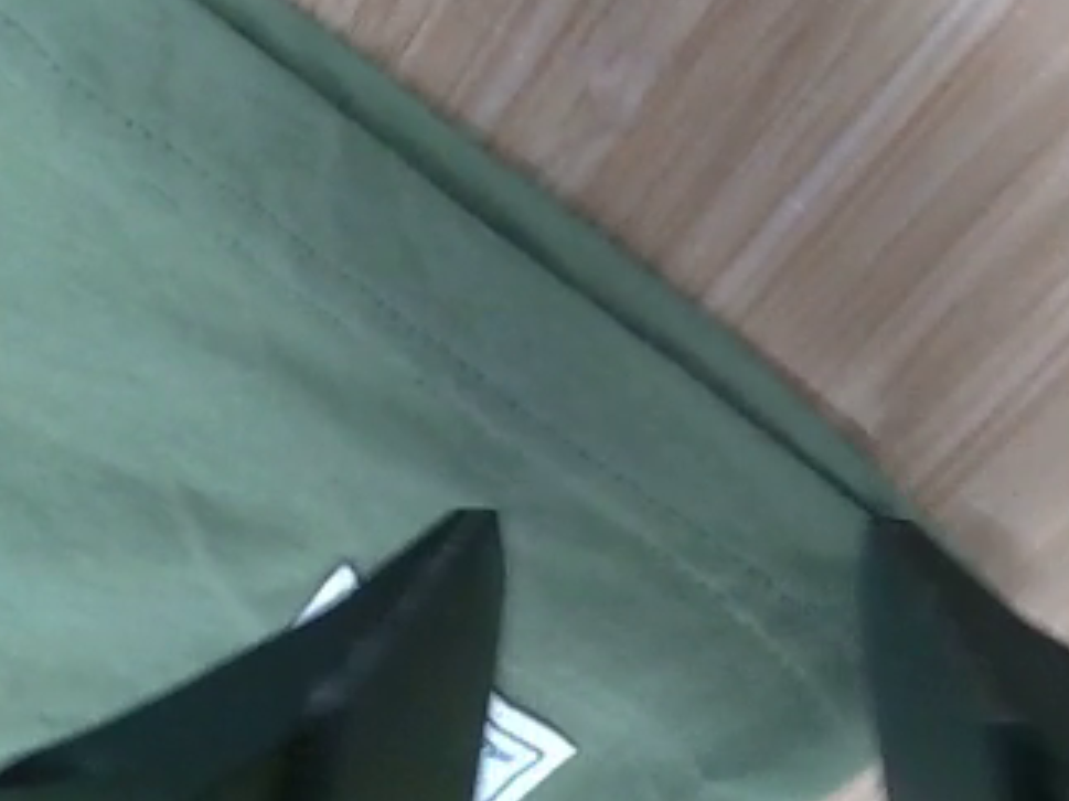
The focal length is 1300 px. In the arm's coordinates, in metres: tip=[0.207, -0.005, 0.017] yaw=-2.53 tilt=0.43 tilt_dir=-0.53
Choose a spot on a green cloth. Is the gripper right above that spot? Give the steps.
Green cloth: pixel (81, 309)
Spot straight below the gripper: (688, 511)
Offset right in the image ≈ -0.075 m
Offset up in the image ≈ 0.020 m
Image right, in the arm's axes = (cos(yaw), sin(yaw)) = (cos(-2.53), sin(-2.53)) = (-0.819, -0.574)
Image up, in the arm's axes = (-sin(yaw), cos(yaw)) = (0.574, -0.819)
Move = offset right * image right + offset up * image up = -0.075 * (-0.819, -0.574) + 0.020 * (0.574, -0.819) = (0.073, 0.027) m
Target = tip + move = (0.207, -0.005) + (0.073, 0.027) = (0.280, 0.022) m
Length of the move = sqrt(0.073^2 + 0.027^2) = 0.078 m
Lined up (within 0.02 m)? 0.078 >= 0.02, so no
